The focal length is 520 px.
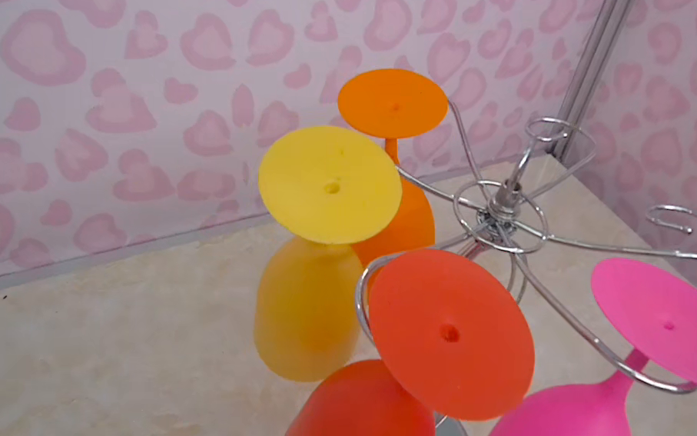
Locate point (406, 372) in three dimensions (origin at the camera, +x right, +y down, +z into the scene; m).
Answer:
(0.022, 0.055, 0.194)

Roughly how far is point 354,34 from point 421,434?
52.0 cm

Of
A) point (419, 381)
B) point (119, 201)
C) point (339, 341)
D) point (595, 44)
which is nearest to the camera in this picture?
point (419, 381)

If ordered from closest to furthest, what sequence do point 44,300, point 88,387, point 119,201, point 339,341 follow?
point 339,341
point 88,387
point 44,300
point 119,201

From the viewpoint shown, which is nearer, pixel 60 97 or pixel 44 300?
pixel 60 97

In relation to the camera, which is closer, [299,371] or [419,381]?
[419,381]

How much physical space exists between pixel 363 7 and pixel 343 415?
0.51m

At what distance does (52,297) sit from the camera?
61.7cm

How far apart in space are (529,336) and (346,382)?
10.3 centimetres

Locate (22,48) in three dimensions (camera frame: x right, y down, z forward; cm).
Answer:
(-31.2, -15.2, 52.2)

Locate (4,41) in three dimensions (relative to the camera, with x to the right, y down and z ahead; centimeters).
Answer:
(-32.3, -15.5, 51.2)

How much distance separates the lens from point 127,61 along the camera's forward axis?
57.0cm

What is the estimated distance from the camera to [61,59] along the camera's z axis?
0.54m

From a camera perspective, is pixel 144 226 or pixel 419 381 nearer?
pixel 419 381

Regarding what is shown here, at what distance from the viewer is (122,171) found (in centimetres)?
64.1

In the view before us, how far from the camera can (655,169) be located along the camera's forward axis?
825 millimetres

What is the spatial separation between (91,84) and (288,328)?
380 mm

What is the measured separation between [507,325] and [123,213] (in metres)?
0.57

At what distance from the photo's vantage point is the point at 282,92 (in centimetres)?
67.1

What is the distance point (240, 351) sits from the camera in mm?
588

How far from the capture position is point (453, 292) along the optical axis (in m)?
0.23

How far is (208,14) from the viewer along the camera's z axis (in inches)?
22.72

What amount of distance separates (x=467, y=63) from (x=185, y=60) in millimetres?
405
